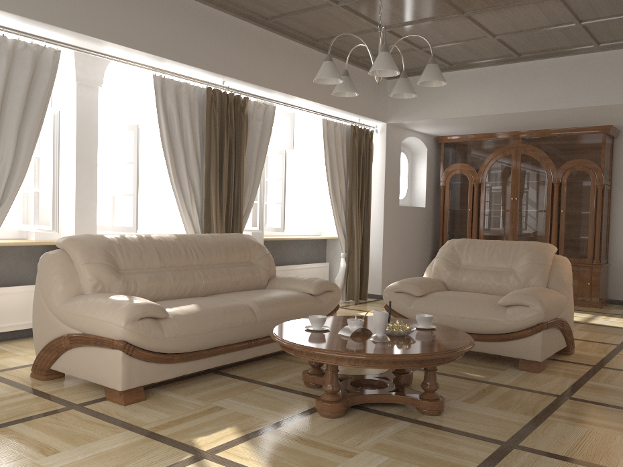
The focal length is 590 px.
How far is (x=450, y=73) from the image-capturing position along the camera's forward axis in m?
7.20

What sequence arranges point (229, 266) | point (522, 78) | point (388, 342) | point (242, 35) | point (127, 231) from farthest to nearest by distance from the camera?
point (522, 78) → point (242, 35) → point (127, 231) → point (229, 266) → point (388, 342)

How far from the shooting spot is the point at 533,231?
8.02 meters

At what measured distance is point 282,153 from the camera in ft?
21.8

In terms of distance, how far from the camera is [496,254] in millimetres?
4946

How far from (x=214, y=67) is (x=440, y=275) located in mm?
2692

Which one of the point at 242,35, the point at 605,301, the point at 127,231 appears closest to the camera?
the point at 127,231

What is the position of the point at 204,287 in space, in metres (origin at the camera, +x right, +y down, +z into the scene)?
(-0.78, 0.39, 4.31)

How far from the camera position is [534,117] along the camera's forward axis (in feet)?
23.1

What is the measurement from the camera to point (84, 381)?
3.65 meters

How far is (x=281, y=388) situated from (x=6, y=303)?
97.1 inches

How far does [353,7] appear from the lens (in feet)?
17.2

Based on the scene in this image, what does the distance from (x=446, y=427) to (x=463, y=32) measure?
13.7 ft

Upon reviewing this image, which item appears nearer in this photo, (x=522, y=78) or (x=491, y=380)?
(x=491, y=380)

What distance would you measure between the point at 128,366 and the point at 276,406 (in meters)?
0.84

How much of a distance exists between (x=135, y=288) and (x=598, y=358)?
11.6 feet

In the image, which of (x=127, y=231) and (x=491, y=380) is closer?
(x=491, y=380)

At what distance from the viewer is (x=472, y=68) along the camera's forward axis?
7026 millimetres

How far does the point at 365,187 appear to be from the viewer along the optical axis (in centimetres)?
755

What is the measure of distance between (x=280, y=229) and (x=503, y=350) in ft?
10.1

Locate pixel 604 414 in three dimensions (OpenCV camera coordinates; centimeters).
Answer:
(162, 100, 328)

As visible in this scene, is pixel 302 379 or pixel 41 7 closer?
pixel 302 379

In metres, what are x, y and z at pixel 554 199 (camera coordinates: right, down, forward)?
(3.20, -0.45, 7.84)
